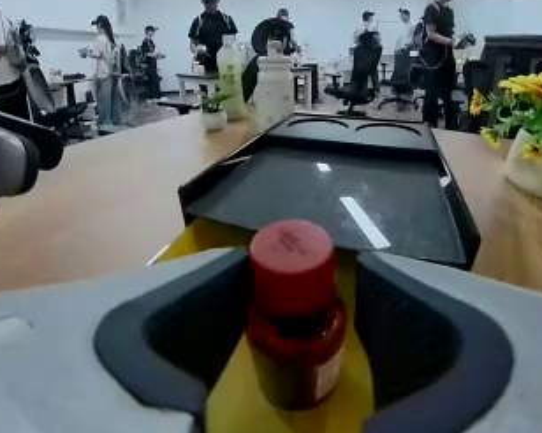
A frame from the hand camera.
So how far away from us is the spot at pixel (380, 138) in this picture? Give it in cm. About 27.5cm from the camera.
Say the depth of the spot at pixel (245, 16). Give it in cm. Approximately 433.0cm.
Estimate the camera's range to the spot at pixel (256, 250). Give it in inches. It's roughly 3.8in from the lens.
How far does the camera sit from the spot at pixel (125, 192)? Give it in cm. 36.1cm or so.
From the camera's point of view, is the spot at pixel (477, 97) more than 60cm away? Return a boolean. false
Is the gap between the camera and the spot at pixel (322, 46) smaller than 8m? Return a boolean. true
